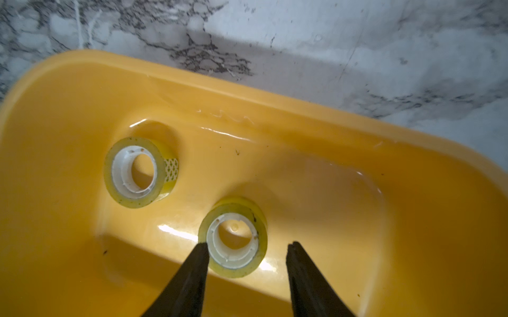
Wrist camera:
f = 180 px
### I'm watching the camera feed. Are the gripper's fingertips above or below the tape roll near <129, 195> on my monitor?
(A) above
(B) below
B

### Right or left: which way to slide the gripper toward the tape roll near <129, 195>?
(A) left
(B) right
A

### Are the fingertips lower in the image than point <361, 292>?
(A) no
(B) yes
A

